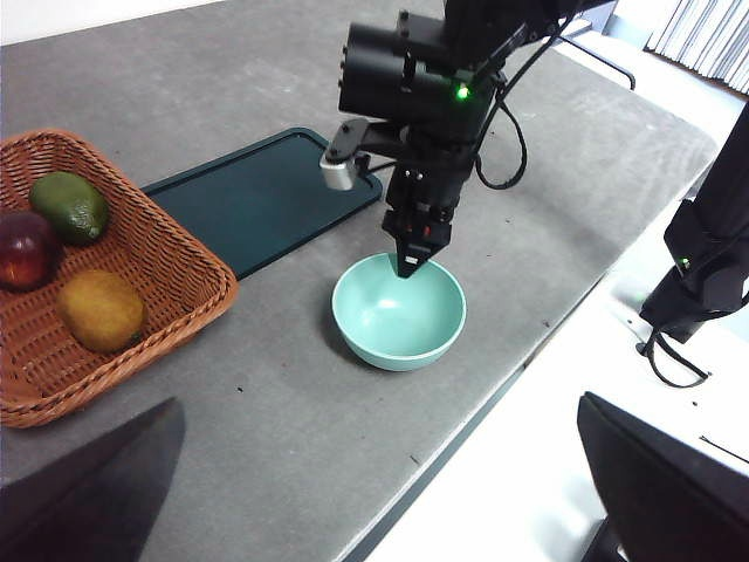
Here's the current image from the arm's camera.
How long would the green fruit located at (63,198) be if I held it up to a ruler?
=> approximately 7.3 centimetres
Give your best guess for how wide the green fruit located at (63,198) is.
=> approximately 4.9 centimetres
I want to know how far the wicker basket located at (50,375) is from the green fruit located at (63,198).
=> approximately 16.0 centimetres
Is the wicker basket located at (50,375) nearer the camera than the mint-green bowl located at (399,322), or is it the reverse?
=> the wicker basket
